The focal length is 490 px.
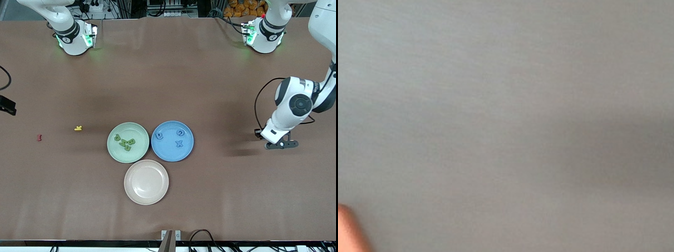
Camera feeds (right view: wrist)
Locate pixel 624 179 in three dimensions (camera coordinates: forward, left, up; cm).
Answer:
(18.9, -4.7, -2.1)

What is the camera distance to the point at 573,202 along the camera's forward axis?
0.632ft

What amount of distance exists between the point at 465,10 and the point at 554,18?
3.5 cm

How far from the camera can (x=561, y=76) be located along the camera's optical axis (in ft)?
0.626

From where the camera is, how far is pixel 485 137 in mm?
197

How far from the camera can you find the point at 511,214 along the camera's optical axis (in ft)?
0.645

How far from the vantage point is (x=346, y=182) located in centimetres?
20.7

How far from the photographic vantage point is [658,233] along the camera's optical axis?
188 millimetres

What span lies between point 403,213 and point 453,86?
0.057 meters

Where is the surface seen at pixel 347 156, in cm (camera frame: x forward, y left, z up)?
(20.6, 6.5, -1.3)

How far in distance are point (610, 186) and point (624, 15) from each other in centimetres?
6.6

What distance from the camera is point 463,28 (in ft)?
0.643

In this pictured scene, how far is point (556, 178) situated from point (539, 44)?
0.053 metres

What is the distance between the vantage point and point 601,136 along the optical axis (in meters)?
0.189

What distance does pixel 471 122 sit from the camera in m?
0.197

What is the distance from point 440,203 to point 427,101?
0.042m

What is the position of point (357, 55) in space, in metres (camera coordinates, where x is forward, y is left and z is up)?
(0.203, 0.059, 0.028)

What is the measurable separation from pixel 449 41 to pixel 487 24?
1.7 centimetres
